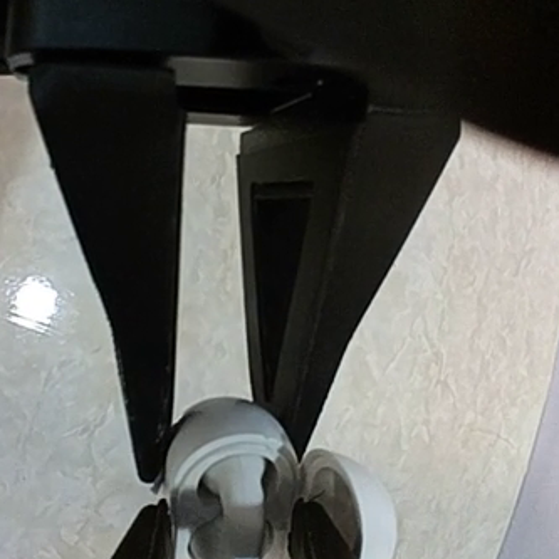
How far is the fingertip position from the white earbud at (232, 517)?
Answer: It's 0.004 m.
